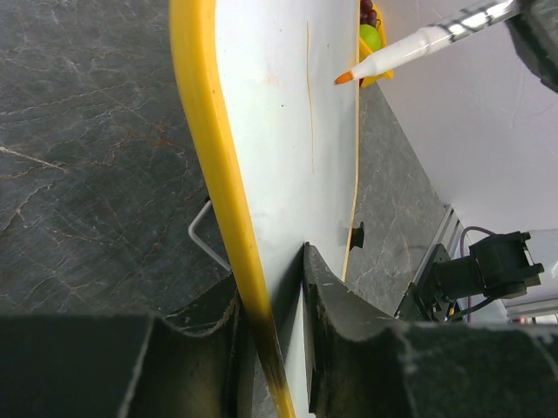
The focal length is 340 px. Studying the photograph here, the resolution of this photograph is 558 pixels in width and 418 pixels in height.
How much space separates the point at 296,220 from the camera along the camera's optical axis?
0.431 ft

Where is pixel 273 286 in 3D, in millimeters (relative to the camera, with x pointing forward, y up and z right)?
(103, -23, -3)

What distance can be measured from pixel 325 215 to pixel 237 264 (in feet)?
0.40

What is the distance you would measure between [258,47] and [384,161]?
1.881 ft

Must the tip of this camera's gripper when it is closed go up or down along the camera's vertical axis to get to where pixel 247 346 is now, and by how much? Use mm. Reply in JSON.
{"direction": "down", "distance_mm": 25}

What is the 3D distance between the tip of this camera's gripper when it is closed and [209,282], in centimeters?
13.7

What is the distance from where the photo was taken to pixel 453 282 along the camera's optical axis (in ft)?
1.77

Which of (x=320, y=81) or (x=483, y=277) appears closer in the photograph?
(x=320, y=81)

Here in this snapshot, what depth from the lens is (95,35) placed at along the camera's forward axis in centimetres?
27.6

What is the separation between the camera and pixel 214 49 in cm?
6.4

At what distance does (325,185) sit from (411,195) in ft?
1.69

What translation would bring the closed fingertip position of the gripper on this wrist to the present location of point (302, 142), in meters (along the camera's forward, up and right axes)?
(-0.011, 0.047, 0.009)

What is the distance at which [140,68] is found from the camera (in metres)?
0.30

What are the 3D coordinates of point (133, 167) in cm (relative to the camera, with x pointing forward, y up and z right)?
(25.8, 3.2, -11.4)

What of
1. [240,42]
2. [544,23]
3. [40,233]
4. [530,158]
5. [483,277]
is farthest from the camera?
[530,158]

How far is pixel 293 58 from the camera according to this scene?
12.0 centimetres

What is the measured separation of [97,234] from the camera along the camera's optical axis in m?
0.22

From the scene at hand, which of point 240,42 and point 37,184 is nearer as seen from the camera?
point 240,42

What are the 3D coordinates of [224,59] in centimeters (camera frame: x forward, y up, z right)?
(7.0, 3.1, -1.2)

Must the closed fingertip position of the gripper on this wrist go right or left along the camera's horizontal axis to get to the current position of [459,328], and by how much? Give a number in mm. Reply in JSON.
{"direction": "right", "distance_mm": 20}

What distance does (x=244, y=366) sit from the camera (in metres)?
0.10

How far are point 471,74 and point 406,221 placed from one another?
0.35 meters

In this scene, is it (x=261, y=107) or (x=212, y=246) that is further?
(x=212, y=246)

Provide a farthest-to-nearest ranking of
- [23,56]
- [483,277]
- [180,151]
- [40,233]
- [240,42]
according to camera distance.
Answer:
1. [483,277]
2. [180,151]
3. [23,56]
4. [40,233]
5. [240,42]

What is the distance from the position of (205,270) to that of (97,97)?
0.16 m

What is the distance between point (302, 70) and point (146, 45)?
24.3 cm

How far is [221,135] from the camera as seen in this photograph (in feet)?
0.22
